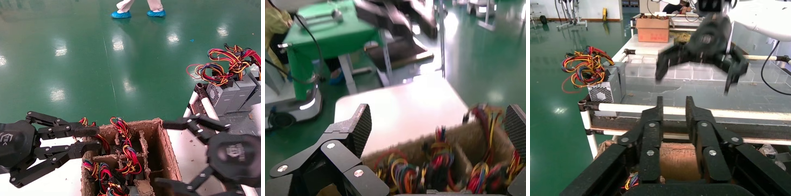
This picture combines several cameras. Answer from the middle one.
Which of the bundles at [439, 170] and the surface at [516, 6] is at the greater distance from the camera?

the surface at [516, 6]

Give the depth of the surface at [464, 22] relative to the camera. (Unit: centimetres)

about 398.3 centimetres

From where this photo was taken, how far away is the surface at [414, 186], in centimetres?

about 34.7 centimetres

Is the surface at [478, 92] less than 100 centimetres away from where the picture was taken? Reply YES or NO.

NO

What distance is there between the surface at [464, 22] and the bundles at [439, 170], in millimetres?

about 4196 millimetres

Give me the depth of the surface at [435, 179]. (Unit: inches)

about 14.0 inches

